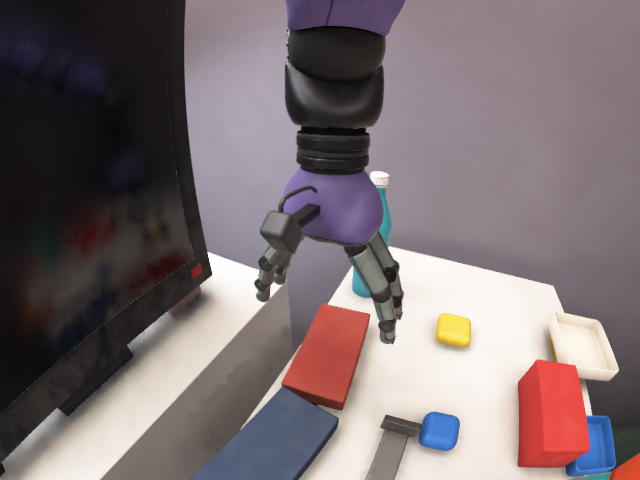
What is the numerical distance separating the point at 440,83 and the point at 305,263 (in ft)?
2.141

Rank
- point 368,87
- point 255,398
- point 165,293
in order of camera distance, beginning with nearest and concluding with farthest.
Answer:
point 368,87
point 165,293
point 255,398

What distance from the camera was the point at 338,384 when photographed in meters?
0.292

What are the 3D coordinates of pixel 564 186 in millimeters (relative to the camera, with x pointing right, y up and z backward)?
(569, 125, -435)

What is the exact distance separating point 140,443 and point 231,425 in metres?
0.204

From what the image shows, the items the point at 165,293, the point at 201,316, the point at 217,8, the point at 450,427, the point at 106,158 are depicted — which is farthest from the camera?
the point at 217,8

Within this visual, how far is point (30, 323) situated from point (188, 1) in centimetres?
102.6

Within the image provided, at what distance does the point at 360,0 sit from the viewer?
0.097m

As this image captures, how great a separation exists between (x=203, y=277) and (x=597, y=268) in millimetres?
931

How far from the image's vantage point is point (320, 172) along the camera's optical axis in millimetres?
197

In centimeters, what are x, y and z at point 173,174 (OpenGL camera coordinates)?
(-17.3, 7.7, -28.0)

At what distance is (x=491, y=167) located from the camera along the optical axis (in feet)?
1.670

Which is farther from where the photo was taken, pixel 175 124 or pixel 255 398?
pixel 255 398

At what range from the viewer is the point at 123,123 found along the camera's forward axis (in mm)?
200

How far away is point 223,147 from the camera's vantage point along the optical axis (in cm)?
80.4

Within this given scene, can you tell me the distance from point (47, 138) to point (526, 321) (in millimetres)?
720

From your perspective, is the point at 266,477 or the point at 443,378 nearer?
the point at 266,477

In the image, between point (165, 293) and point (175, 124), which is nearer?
point (175, 124)

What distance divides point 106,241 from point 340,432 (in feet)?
1.091

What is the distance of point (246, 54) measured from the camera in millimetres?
623

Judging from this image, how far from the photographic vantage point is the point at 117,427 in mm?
191

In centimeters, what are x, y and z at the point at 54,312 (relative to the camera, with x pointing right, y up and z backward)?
(-25.5, -7.0, -16.2)

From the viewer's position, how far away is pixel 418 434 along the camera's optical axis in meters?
0.249
